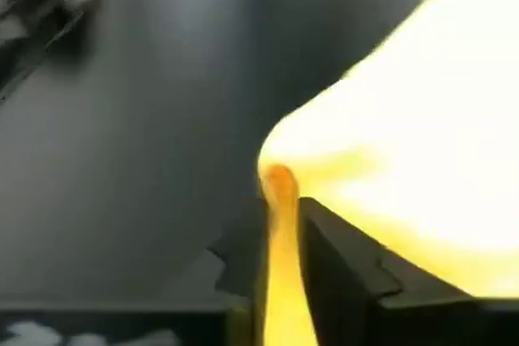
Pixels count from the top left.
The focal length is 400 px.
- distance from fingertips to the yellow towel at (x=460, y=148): 118 millimetres
